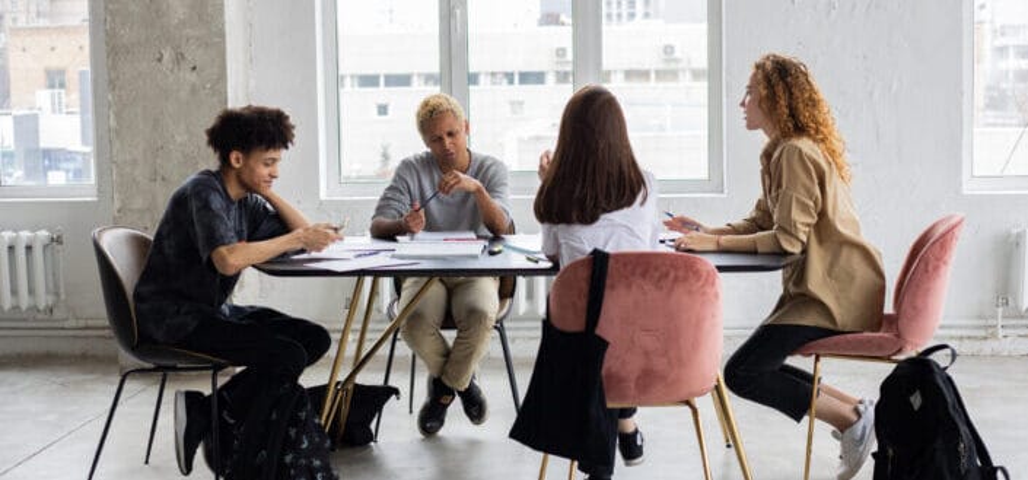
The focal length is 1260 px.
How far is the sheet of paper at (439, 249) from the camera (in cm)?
355.6
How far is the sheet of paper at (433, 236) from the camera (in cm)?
392.5
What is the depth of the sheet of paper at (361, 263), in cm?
337.4
